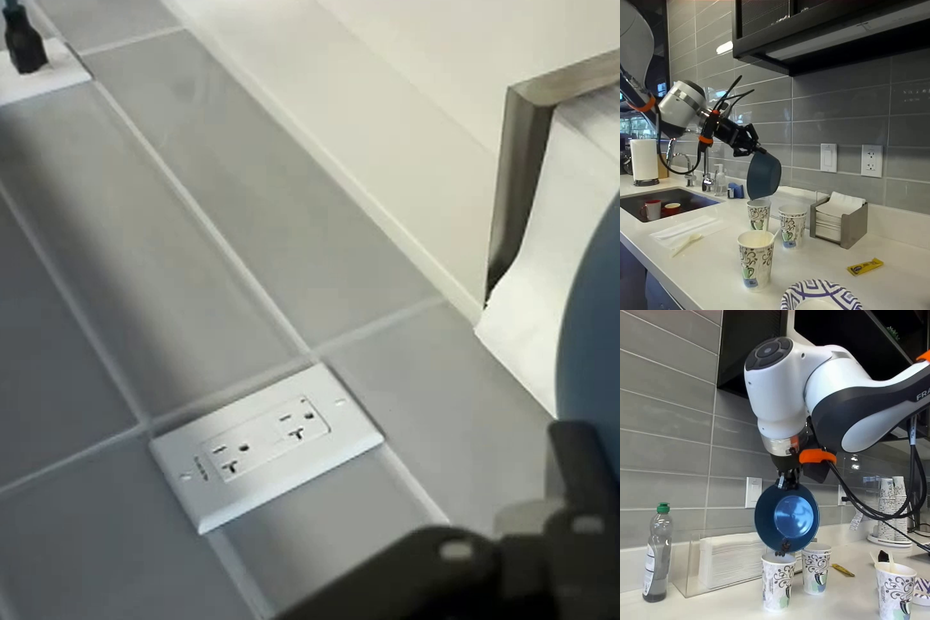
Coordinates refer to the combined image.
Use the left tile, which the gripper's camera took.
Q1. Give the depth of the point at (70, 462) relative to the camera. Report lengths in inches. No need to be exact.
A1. roughly 23in

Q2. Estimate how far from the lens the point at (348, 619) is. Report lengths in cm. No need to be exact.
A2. roughly 10cm

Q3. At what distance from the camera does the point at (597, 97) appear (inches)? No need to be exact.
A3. roughly 19in

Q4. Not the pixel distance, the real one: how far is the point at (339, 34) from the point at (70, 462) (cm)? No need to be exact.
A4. roughly 49cm

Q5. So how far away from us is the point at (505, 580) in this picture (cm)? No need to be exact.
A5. roughly 12cm

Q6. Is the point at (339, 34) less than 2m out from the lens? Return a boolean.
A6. true

